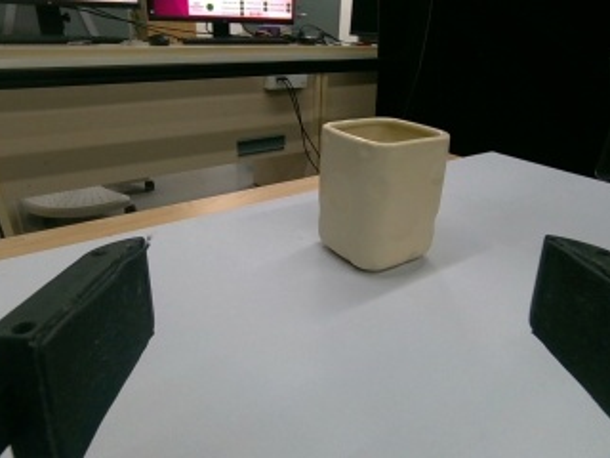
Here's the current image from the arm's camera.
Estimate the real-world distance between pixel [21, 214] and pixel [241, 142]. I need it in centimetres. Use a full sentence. The distance separating pixel [21, 214] and pixel [241, 142] is roughly 101.9cm.
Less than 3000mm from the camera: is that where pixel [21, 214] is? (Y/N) Y.
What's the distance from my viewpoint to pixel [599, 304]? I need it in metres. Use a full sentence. From where the picture was taken, pixel [599, 304] is about 0.077m away.
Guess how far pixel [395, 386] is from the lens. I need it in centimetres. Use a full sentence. The distance from the camera to pixel [395, 386] is 23.1cm.
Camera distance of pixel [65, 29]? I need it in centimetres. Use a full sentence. From the viewpoint of this photo, pixel [65, 29] is 169.9cm away.
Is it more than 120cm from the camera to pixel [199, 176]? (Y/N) Y.
